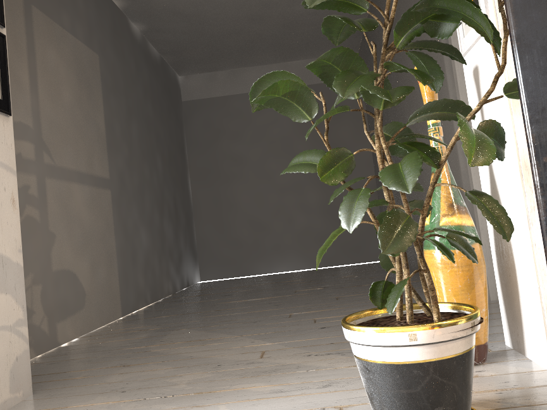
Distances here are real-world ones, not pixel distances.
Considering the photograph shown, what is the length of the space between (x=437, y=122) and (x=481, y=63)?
0.92 feet

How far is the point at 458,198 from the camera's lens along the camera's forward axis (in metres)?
2.03

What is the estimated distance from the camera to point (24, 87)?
3.49 m

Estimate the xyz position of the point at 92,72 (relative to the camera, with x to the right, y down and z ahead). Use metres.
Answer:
(-1.52, -1.11, 4.66)

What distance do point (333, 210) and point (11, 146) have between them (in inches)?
231

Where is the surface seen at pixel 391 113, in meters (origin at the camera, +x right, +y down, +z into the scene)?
(1.23, -0.96, 5.80)

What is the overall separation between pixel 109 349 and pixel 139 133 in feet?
9.94

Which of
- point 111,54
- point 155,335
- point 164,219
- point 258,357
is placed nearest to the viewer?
point 258,357

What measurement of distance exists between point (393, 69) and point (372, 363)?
0.74 meters

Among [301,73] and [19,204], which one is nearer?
[19,204]

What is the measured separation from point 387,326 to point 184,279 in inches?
233

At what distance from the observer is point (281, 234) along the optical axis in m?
7.95

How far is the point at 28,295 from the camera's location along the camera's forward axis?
10.7 feet

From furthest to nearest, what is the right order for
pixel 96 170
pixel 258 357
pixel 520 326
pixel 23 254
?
pixel 96 170, pixel 23 254, pixel 258 357, pixel 520 326

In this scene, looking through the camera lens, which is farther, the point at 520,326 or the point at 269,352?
the point at 269,352

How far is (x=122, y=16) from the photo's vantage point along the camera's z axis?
5707mm

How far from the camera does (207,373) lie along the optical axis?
2375 millimetres

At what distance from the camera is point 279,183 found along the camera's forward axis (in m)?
7.98

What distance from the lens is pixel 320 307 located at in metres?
3.94

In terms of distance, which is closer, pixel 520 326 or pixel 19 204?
pixel 520 326

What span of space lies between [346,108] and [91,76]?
12.1 ft

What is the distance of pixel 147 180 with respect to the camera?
5937 millimetres

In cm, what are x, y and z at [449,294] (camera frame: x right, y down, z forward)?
(62, 31, 198)
